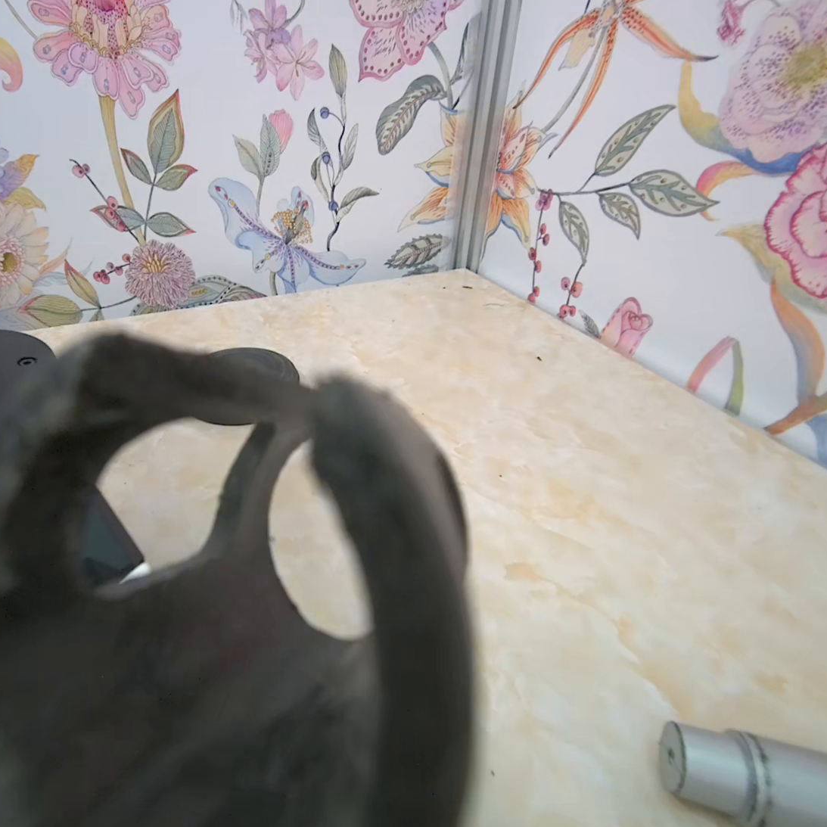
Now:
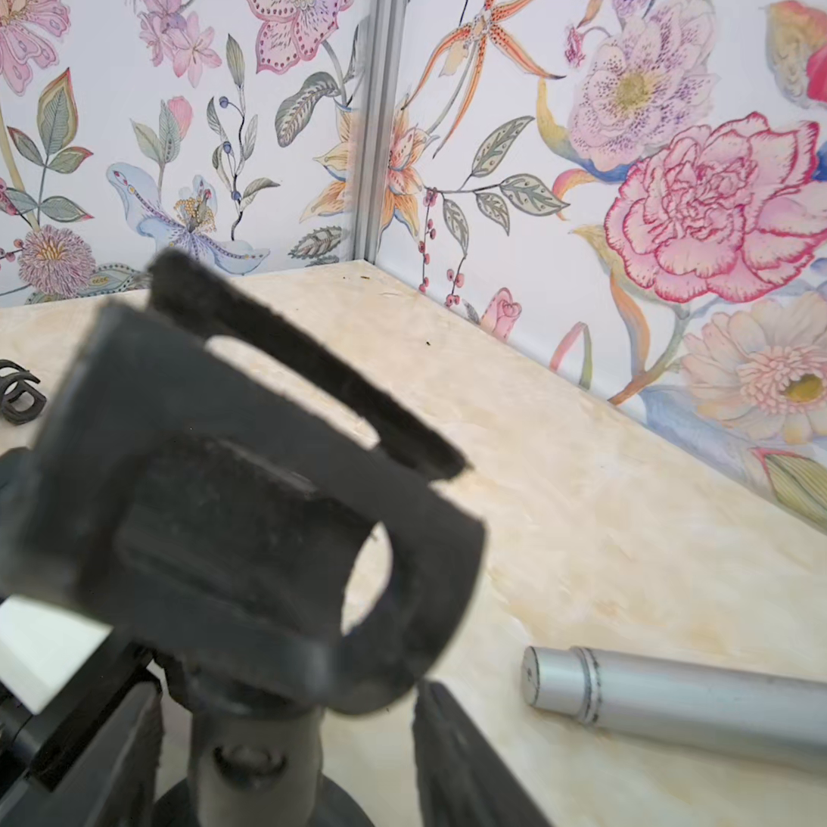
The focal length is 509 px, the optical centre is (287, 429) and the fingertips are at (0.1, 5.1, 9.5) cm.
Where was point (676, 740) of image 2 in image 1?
out of view
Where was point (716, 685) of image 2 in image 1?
out of view
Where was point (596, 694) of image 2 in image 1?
[764, 795]
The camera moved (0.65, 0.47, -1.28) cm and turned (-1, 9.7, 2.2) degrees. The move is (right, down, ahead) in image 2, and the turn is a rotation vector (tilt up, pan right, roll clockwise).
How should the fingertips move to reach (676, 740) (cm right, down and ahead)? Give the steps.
Match in image 1: out of view, so can't triangulate
Depth ~ 22.4 cm
Right of the camera ~ 17.2 cm
Down from the camera ~ 12.8 cm
Offset = (right, down, depth) - fingertips = (17.2, 12.8, 22.4) - (0.1, 5.1, 9.5) = (17.1, 7.7, 12.9) cm
Between the fingers? no
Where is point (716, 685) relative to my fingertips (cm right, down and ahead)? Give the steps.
Match in image 1: out of view, so can't triangulate
Depth ~ 22.7 cm
Right of the camera ~ 19.2 cm
Down from the camera ~ 10.7 cm
Offset = (right, down, depth) - fingertips = (19.2, 10.7, 22.7) - (0.1, 5.1, 9.5) = (19.1, 5.6, 13.2) cm
Between the fingers? no
